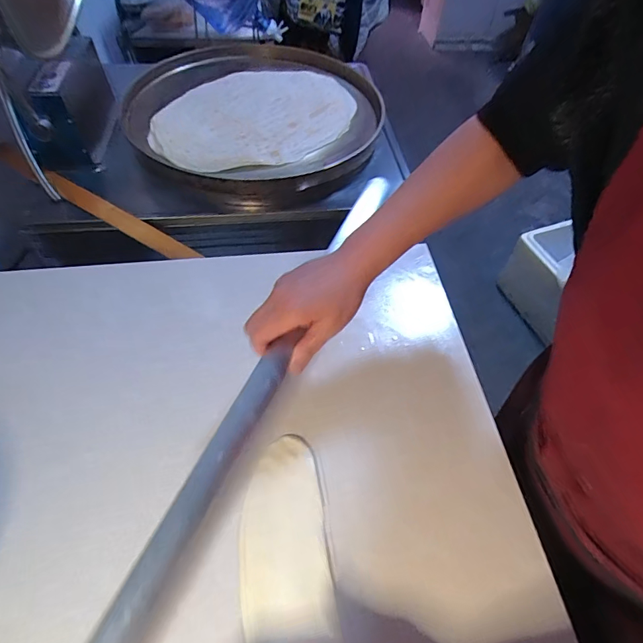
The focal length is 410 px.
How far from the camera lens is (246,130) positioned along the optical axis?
0.900 metres

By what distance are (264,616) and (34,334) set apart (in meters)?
0.431

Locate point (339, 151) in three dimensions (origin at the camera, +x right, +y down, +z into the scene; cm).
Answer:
(3.9, -37.6, 88.8)

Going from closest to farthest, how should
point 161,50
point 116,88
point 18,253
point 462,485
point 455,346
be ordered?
point 462,485 < point 455,346 < point 18,253 < point 116,88 < point 161,50

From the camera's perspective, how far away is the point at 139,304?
0.558 m

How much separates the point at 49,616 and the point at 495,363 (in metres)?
1.514

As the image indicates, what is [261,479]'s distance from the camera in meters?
0.426

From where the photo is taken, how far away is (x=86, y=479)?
0.427 m

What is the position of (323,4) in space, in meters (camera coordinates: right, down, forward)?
(0.009, -1.462, 1.847)

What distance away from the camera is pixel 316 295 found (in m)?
0.396

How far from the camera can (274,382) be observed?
38.6 centimetres

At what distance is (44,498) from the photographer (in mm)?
417

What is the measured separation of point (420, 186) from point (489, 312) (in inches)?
54.40

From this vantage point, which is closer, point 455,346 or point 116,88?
point 455,346

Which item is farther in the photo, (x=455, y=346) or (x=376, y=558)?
(x=455, y=346)

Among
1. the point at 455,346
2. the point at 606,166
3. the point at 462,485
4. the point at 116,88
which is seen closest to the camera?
the point at 606,166

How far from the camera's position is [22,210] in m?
0.764

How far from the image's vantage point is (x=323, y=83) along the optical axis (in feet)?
3.496

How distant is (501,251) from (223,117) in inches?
57.08

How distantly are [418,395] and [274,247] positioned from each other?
51.6 cm

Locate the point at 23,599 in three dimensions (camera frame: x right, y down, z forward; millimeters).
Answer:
(-261, 243, 369)

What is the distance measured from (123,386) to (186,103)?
732mm

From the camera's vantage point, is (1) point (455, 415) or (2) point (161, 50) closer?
(1) point (455, 415)
